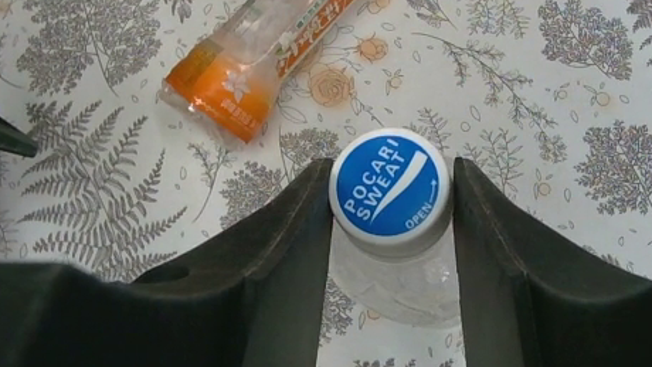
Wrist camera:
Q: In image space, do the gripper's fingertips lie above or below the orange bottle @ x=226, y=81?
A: below
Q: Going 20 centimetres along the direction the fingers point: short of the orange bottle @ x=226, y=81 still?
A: no
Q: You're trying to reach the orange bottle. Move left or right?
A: left
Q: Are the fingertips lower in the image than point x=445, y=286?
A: no
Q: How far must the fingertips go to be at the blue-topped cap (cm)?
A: 1.8 centimetres
